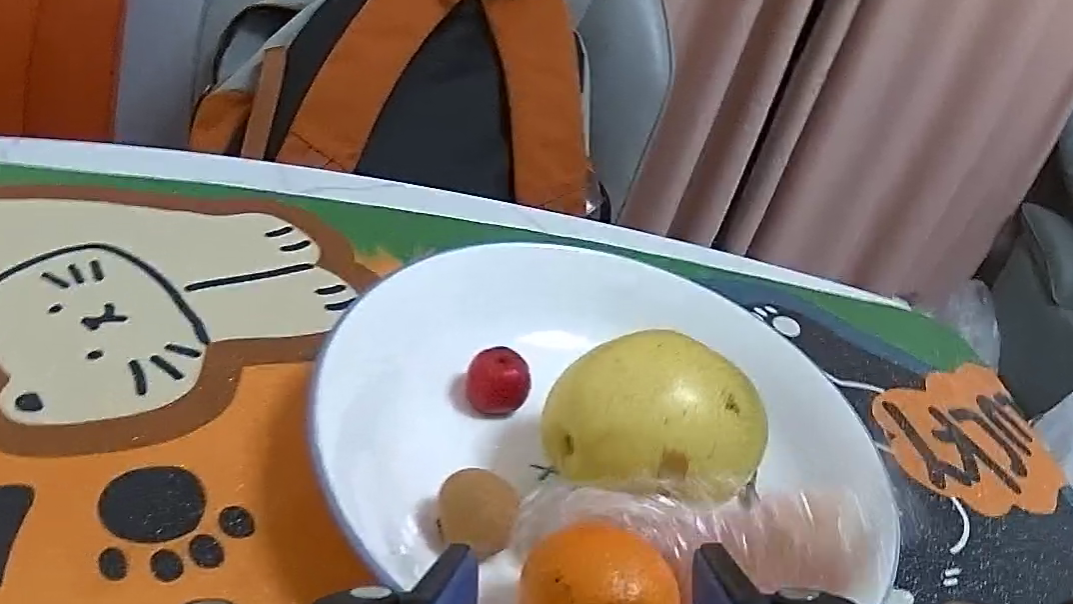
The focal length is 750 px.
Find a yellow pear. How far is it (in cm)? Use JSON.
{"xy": [653, 405], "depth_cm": 22.2}
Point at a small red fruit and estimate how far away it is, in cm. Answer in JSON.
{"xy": [498, 373], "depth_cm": 26.6}
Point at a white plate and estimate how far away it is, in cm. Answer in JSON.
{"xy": [393, 427], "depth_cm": 23.9}
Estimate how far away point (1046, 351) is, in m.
1.614
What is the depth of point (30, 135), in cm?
69.2
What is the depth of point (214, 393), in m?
0.250
